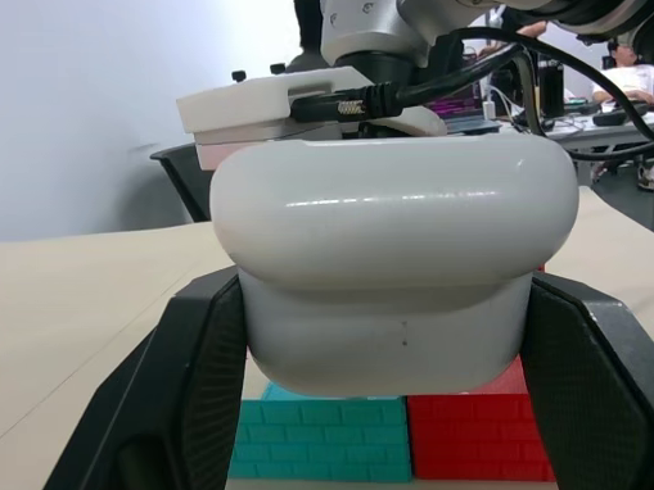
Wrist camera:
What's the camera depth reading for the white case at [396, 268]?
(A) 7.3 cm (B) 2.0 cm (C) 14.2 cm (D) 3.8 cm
A
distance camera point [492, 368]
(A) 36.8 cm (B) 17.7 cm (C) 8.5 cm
C
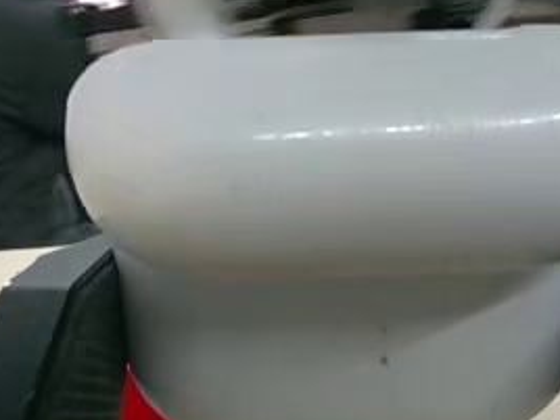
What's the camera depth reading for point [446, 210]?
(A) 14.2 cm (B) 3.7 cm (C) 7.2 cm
C
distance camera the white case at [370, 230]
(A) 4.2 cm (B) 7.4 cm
B
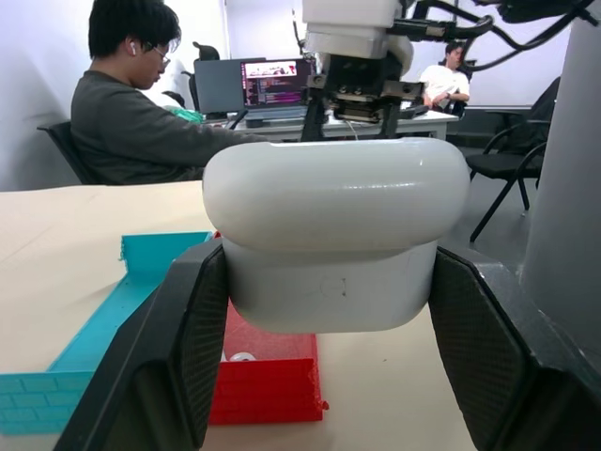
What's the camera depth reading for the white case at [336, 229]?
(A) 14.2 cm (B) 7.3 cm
B
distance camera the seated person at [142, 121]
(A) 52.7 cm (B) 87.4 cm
B
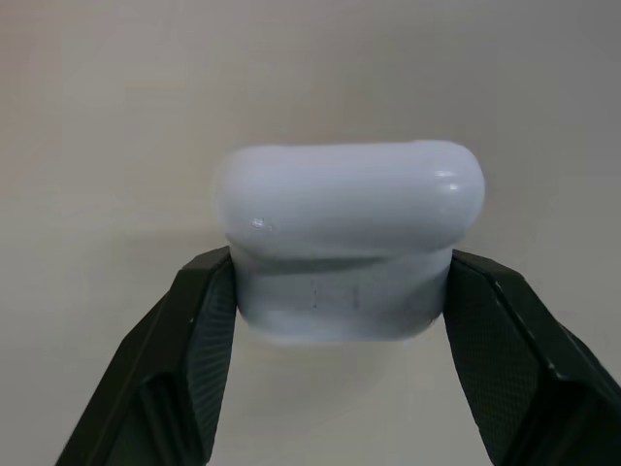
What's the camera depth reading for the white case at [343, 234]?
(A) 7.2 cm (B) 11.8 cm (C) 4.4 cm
A
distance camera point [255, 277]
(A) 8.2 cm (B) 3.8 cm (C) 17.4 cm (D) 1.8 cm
A
